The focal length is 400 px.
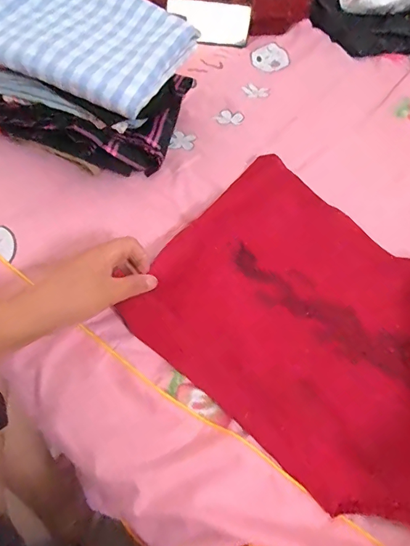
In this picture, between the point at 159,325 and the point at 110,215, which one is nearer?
the point at 159,325

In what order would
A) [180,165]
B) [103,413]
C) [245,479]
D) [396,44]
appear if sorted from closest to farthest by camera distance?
1. [245,479]
2. [103,413]
3. [180,165]
4. [396,44]

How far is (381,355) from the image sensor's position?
41.4cm

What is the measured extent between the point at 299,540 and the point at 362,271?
26.7 centimetres

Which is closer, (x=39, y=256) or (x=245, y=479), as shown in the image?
(x=245, y=479)

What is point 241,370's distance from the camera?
1.327ft

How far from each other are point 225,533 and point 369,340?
8.79 inches

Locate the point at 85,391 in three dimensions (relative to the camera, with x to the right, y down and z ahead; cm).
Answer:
(-11.3, 11.0, 37.3)

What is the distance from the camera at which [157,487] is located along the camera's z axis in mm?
338

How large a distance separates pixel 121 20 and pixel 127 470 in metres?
0.500

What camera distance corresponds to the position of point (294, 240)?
0.475m

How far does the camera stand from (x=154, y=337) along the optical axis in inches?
14.91

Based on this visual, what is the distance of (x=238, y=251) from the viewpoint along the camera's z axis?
0.454 meters

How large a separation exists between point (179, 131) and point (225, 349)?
0.321 m

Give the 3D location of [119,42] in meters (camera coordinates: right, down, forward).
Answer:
(-0.102, -0.275, 0.444)

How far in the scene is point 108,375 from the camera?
37.7 centimetres

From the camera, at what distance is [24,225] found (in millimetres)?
456

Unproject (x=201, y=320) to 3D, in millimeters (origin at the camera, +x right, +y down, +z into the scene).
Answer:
(-4, 47, 400)

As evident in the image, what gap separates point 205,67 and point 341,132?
0.820 ft

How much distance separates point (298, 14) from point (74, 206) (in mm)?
579

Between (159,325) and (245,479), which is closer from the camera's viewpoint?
(245,479)

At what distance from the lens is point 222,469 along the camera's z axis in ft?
1.114

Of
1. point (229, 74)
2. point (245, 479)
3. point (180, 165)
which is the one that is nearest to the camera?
point (245, 479)
